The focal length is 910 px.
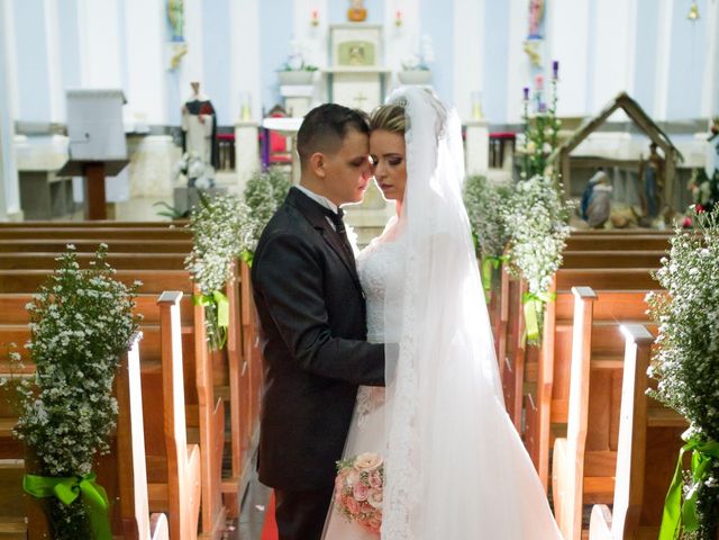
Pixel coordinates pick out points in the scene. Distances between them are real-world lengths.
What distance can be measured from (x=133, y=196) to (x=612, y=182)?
7.84 meters

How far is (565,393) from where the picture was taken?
4391 mm

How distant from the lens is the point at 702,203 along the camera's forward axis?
9375 millimetres

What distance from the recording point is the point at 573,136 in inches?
391

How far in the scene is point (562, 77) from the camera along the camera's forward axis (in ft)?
49.3

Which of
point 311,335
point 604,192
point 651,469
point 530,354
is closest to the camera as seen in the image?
point 311,335

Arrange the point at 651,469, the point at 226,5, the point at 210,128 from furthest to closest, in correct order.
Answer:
the point at 226,5 → the point at 210,128 → the point at 651,469

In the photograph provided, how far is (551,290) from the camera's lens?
4.30 m

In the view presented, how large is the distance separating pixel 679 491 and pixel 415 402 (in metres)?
0.77

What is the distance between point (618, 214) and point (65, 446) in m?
10.1

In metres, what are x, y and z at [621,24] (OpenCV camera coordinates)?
(4.12, -3.86, 14.25)

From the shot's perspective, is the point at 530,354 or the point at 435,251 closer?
the point at 435,251

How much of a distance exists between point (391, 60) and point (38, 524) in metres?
15.1

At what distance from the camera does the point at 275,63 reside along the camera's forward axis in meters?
16.8

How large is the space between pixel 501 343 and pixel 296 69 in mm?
11405

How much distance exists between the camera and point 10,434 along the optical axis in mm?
2838

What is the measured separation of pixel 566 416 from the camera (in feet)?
14.5

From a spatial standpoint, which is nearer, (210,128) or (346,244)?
(346,244)

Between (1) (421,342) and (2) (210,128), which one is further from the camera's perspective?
(2) (210,128)

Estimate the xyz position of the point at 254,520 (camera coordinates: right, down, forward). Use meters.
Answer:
(-0.53, 1.27, 4.59)

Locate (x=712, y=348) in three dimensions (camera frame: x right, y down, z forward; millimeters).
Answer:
(895, 198, 2295)

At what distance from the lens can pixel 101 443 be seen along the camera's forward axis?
8.42 feet

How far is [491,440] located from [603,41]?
508 inches
